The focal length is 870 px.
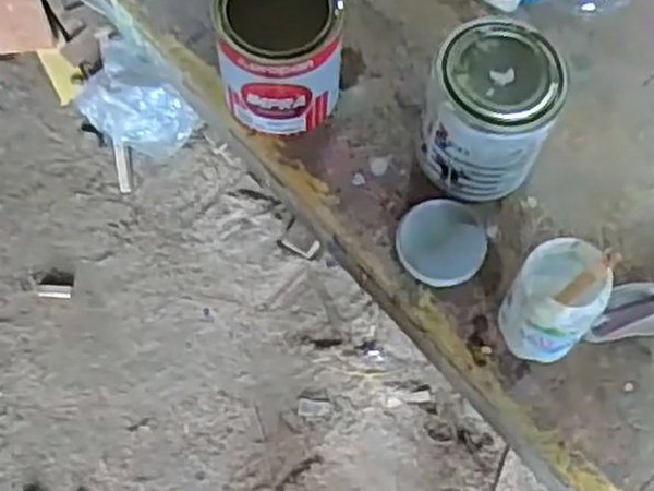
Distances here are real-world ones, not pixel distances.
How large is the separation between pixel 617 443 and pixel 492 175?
24.3cm

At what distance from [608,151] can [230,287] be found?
0.92 metres

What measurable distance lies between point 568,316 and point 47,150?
51.54 inches

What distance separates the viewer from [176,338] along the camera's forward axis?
5.253ft

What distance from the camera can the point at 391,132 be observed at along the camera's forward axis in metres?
0.82

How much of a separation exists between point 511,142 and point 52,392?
115.4cm

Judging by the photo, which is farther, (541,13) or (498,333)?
(541,13)

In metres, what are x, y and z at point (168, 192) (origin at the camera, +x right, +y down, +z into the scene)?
(-0.301, -0.101, 1.665)

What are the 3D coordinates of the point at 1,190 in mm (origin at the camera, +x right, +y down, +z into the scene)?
(-624, -106, 1685)

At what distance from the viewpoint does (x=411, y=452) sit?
1.50 metres

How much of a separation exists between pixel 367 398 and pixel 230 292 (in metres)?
0.32

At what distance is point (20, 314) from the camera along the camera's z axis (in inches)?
63.75

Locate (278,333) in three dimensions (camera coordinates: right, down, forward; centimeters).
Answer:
(-8.7, 15.9, 158.2)

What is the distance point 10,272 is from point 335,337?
623 mm

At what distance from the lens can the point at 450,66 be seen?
2.275 ft

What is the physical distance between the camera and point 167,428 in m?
1.55

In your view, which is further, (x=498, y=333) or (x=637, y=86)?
(x=637, y=86)

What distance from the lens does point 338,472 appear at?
4.962ft

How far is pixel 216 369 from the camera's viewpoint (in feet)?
5.19

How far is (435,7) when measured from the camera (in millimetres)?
873
